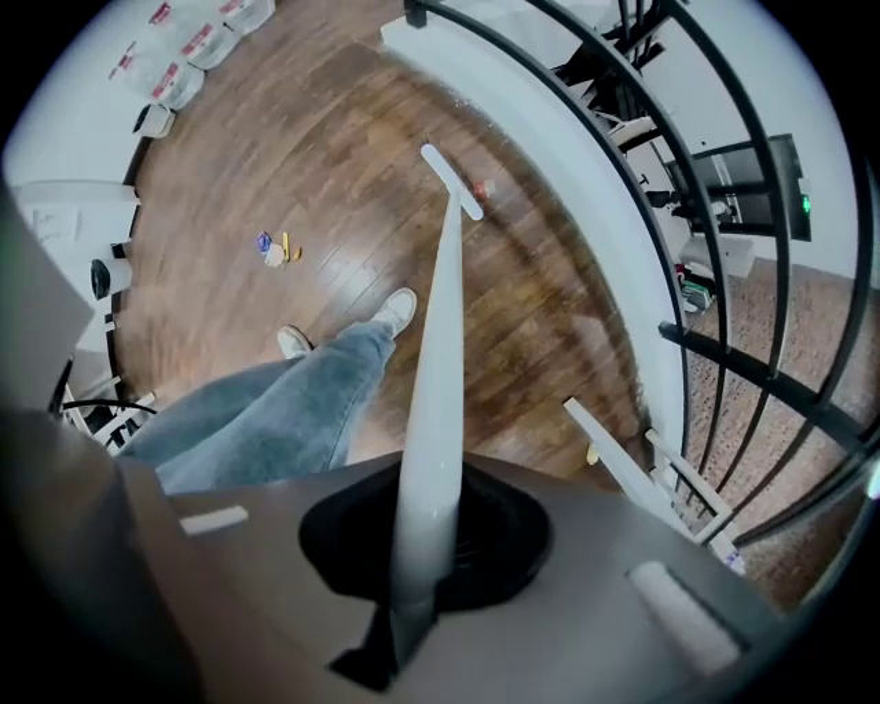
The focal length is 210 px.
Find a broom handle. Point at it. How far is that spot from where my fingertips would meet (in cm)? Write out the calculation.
Where the fingertips would meet: at (423, 444), depth ≈ 10.7 cm
Broom handle: at (442, 344), depth ≈ 11.2 cm
Forward = object depth - fingertip depth = 11.2 - 10.7 = 0.5 cm
Right of the fingertips ≈ 1.0 cm
Down from the fingertips ≈ -5.5 cm
Straight-line distance = √(forward² + right² + down²) = √(0.5² + 1.0² + (-5.5)²) = 5.6 cm
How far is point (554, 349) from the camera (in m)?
0.725
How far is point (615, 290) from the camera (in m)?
0.631
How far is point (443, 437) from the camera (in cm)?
8.7
